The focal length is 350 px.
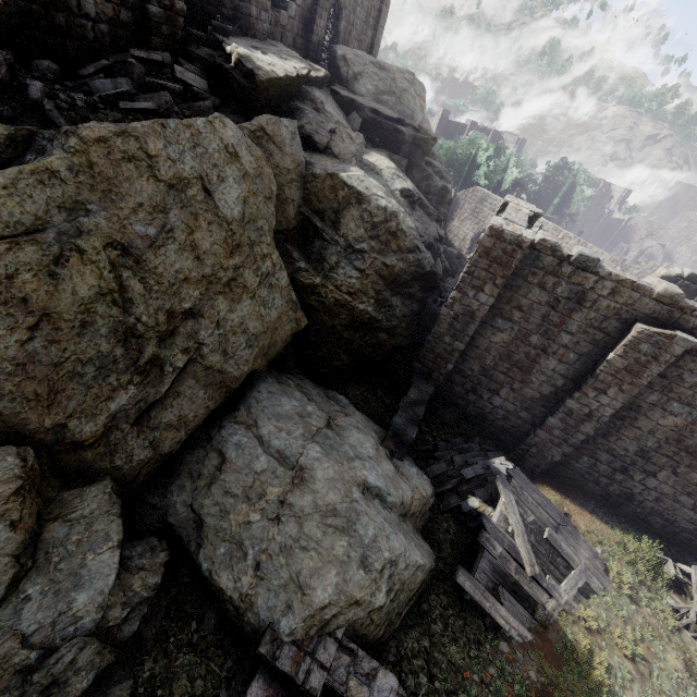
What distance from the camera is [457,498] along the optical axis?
35.6ft

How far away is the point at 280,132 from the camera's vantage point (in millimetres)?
10258

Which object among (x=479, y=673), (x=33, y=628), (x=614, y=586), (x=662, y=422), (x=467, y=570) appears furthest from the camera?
(x=662, y=422)

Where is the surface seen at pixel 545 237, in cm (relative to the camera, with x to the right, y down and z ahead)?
(570, -320, 1010)

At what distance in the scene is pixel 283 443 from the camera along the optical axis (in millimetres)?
8750

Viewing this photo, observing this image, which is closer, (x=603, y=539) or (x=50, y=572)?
(x=50, y=572)

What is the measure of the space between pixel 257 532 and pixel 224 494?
46.0 inches

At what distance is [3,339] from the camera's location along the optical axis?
5383mm

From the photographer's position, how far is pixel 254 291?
9.10 m

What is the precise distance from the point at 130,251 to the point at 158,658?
7398 mm

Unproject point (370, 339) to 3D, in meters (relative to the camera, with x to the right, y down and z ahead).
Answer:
(0.86, -0.36, 13.40)

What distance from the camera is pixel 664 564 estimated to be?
1148 centimetres

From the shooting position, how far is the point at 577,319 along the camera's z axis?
10.8m

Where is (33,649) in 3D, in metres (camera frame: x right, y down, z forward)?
(-4.58, 4.37, 5.06)

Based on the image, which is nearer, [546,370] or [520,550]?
[520,550]

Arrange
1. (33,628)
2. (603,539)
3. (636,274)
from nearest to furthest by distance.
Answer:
(33,628)
(603,539)
(636,274)

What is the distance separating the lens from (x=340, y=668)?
6.20 meters

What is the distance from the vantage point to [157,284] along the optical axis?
7070mm

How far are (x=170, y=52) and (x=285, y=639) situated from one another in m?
15.5

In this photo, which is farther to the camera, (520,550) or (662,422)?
(662,422)

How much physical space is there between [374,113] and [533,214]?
31.6 feet

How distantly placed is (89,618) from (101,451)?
8.71 feet

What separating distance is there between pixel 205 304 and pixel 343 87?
15929 millimetres
